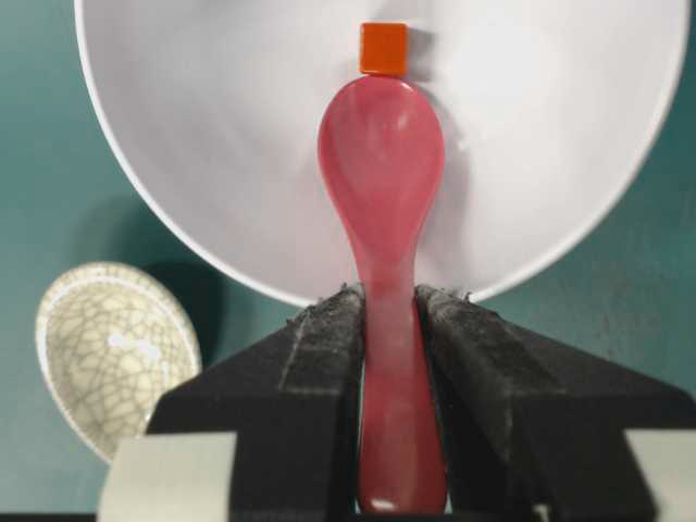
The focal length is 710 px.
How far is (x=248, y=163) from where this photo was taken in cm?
22.8

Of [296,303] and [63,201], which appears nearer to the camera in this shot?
[296,303]

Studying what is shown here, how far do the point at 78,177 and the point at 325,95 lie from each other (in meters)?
0.106

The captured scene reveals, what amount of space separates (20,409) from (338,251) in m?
0.183

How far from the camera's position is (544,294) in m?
0.263

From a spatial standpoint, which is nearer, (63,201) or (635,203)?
(635,203)

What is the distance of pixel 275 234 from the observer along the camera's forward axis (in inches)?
8.55

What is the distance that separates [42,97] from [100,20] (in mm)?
88

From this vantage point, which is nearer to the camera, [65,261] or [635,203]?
[635,203]

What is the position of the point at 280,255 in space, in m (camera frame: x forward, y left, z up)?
(0.212, 0.019, 0.005)

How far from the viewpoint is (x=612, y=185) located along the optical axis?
181mm

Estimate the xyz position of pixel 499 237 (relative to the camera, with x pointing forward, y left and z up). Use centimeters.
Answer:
(20.4, -4.5, 1.0)

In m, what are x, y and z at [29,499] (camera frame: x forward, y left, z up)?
(0.324, 0.144, -0.105)

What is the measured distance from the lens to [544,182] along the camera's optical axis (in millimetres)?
204

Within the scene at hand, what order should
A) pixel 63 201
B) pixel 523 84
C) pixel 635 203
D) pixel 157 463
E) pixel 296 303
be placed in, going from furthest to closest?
pixel 63 201 > pixel 635 203 > pixel 523 84 > pixel 296 303 > pixel 157 463

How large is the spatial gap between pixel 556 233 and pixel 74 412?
7.75 inches

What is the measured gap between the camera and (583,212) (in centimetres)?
18.6

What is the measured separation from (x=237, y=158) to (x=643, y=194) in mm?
141

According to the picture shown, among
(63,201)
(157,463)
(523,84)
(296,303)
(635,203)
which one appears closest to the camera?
(157,463)

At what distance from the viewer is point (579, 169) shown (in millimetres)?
194

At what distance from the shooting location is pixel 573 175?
195 millimetres

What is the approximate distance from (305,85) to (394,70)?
1.26 inches

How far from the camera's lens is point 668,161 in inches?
9.59
